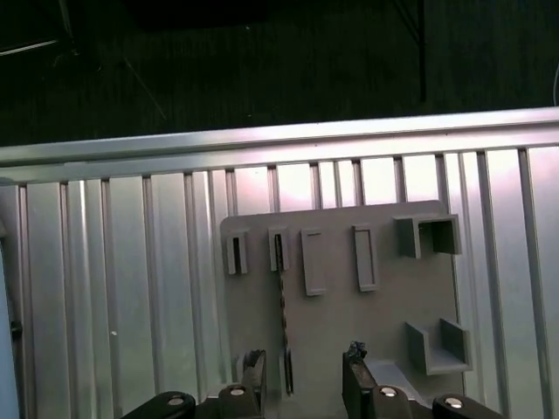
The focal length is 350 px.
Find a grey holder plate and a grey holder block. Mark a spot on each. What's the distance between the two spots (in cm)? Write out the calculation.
Grey holder plate: pixel (352, 285), depth ≈ 31.4 cm
Grey holder block: pixel (449, 358), depth ≈ 28.6 cm
Gap in the image plane ≈ 9.4 cm
Depth gap = 31.4 − 28.6 = 2.8 cm
Distance = √(gap in the image plane² + depth gap²) = √(9.4² + 2.8²) = 9.8 cm
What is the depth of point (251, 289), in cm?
31.5
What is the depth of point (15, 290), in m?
0.318
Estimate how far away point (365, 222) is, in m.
0.316
